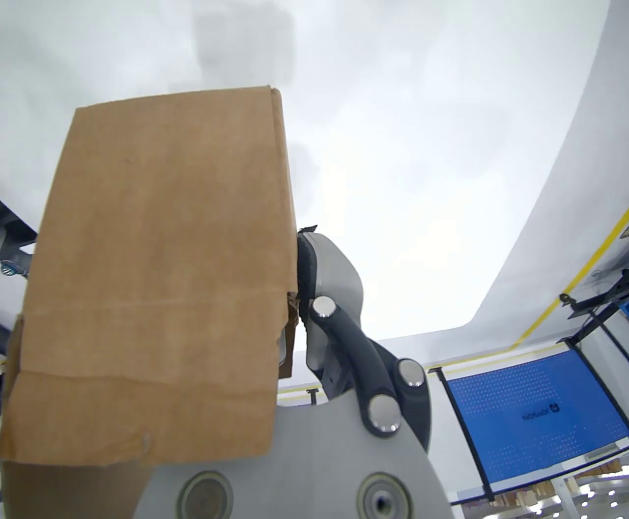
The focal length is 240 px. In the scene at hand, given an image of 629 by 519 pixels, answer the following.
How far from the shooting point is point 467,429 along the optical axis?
213.7cm

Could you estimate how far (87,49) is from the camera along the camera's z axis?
158 mm

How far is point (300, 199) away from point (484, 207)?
0.727ft

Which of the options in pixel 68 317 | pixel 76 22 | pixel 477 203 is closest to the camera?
pixel 68 317

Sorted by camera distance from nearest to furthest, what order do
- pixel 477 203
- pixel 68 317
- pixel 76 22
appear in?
pixel 68 317
pixel 76 22
pixel 477 203

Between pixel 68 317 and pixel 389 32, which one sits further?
pixel 389 32

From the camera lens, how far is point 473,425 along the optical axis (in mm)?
2141

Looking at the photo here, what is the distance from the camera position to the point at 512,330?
204.0cm

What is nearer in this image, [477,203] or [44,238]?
[44,238]

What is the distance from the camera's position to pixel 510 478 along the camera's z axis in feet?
5.92

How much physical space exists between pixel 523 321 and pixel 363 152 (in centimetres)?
265.0

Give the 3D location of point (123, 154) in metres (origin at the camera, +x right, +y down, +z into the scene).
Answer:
(-0.057, -0.031, 0.074)

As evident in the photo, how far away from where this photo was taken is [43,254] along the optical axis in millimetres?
62

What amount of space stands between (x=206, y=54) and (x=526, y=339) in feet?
10.96

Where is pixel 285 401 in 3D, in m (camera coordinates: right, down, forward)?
(-0.188, 1.710, 2.645)

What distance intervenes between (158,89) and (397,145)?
208 millimetres

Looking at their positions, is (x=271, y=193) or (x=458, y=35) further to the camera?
(x=458, y=35)

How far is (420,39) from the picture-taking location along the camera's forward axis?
0.531 ft

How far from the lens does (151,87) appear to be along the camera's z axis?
0.18 meters

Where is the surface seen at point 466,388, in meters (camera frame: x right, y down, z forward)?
(1.753, 1.459, 2.371)

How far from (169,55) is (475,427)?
3248 millimetres

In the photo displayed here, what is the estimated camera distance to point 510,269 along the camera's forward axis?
137.5cm

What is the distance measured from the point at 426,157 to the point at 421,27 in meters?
0.10
